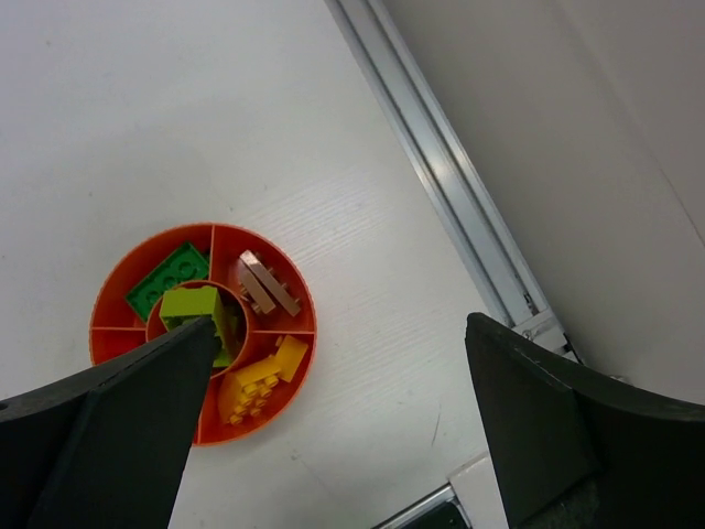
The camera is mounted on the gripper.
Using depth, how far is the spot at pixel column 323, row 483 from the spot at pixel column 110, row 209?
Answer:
about 30.5 centimeters
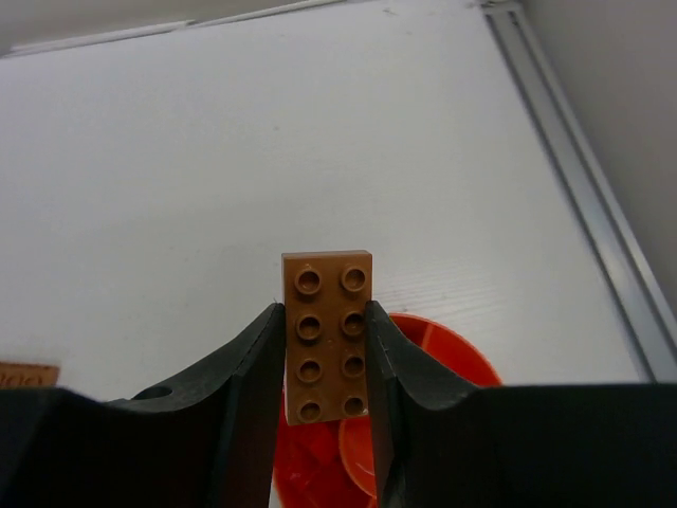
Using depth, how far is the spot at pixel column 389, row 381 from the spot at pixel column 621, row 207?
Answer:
about 44.7 centimeters
